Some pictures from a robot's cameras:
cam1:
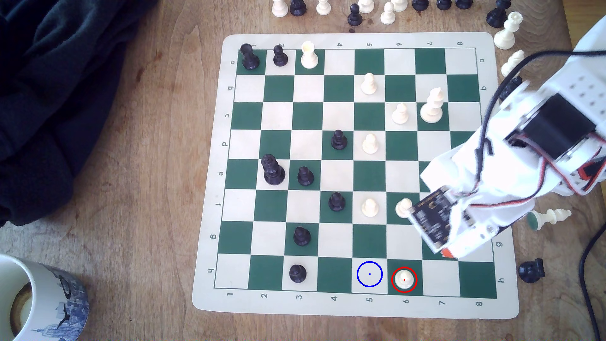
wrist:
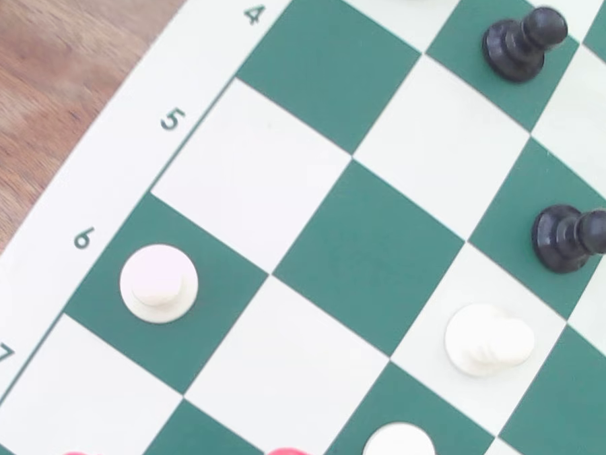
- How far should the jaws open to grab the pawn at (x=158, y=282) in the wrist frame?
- 2 centimeters
